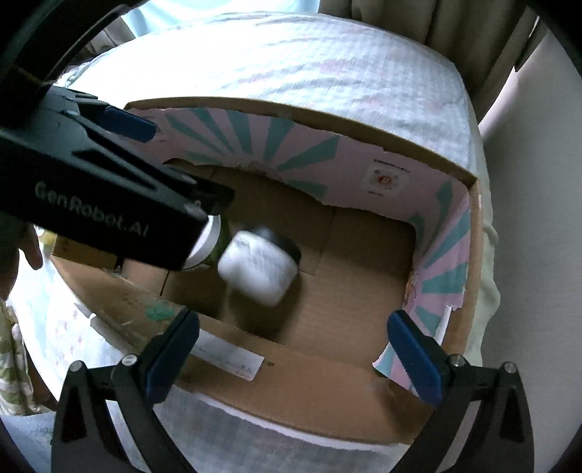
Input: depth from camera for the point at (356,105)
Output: Close to 231 millimetres.
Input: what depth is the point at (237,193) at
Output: 206 millimetres.
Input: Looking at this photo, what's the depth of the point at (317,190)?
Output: It's 184 millimetres away.
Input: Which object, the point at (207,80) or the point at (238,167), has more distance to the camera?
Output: The point at (207,80), by depth.
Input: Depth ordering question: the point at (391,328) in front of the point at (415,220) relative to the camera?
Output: Yes
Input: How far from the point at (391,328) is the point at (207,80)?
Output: Straight line: 392 millimetres.
